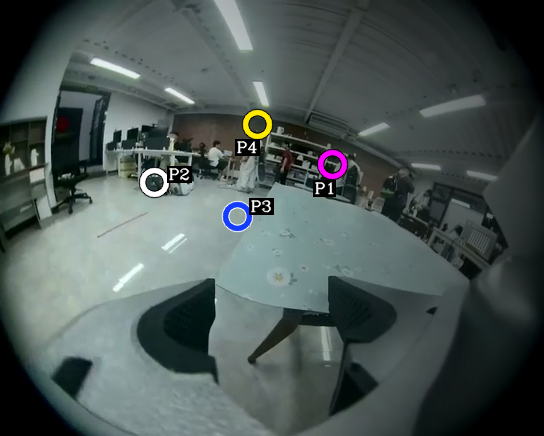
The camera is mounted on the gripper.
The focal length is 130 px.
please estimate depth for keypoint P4 Keypoint P4 sits about 4.05 metres away.
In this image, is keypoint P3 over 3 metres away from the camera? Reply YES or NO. NO
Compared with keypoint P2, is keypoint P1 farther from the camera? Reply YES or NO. YES
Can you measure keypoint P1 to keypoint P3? Around 3.75 metres, point to point.
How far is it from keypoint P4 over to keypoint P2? I'd say 3.95 metres.
